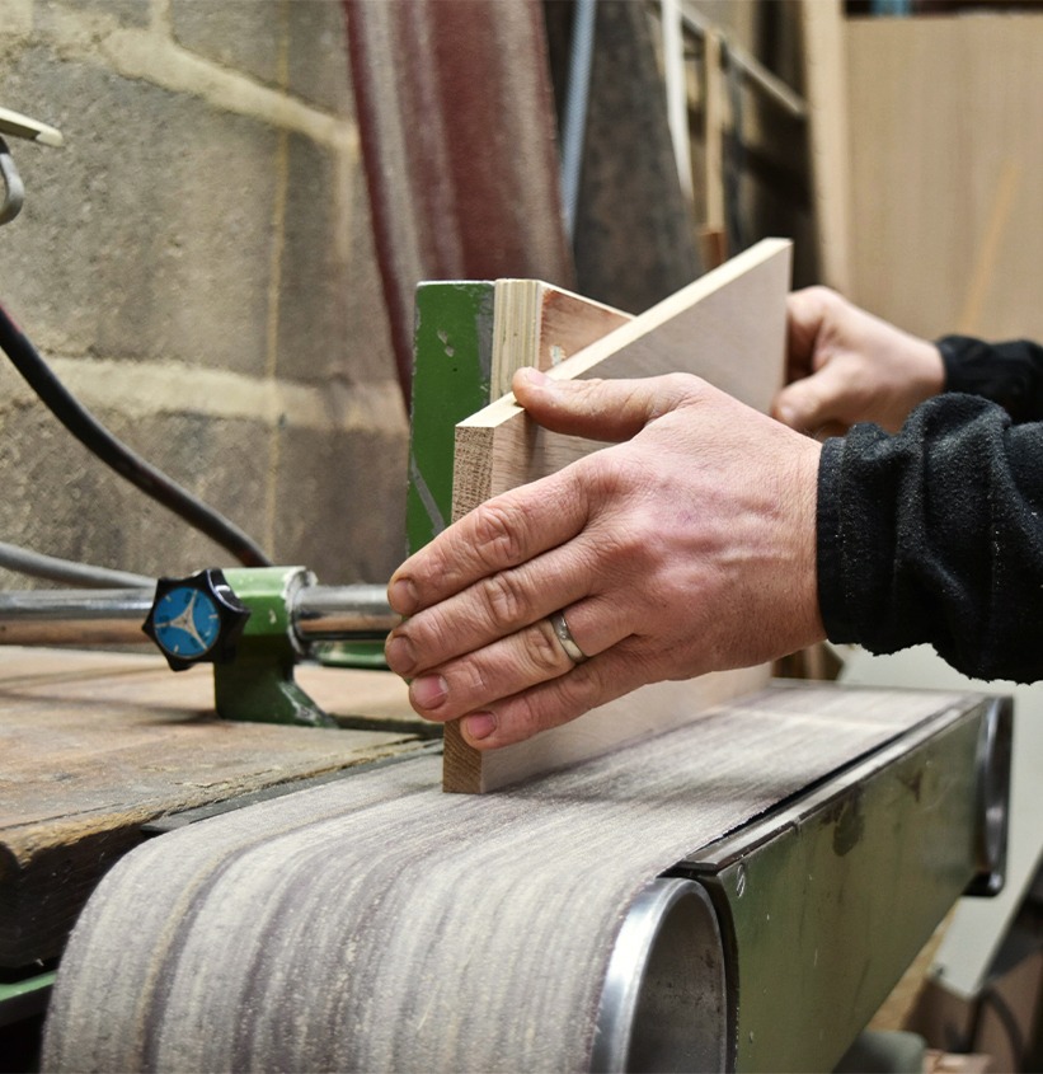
In camera coordinates, the belt sander at (555,906) has a depth of 0.616m.
